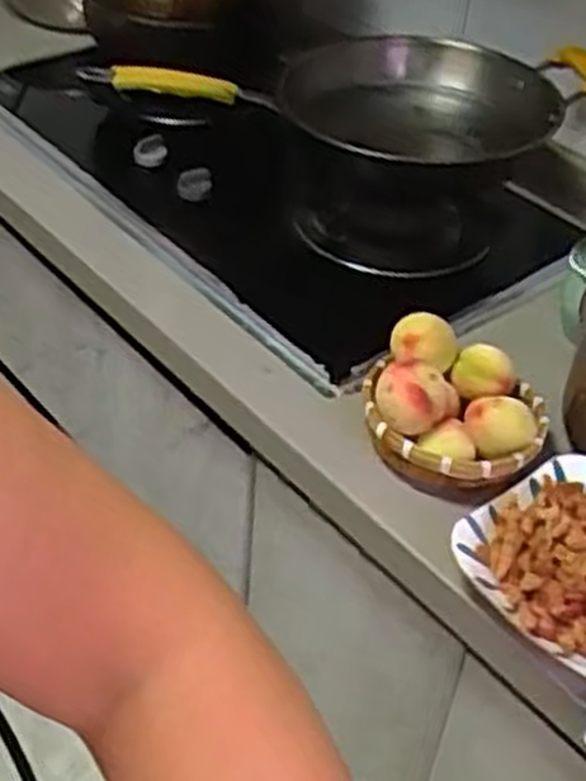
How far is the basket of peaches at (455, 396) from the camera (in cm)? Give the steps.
Endpoints: (372, 366), (538, 458)
Actual span: about 16.4 cm
Span in the image = sqrt((538 - 372)^2 + (458 - 366)^2) = 190 px
Focal length: about 1000 px
Distance from the camera = focal length * actual span / span in the image = 1000 * 16.4 / 190 = 86.3 cm
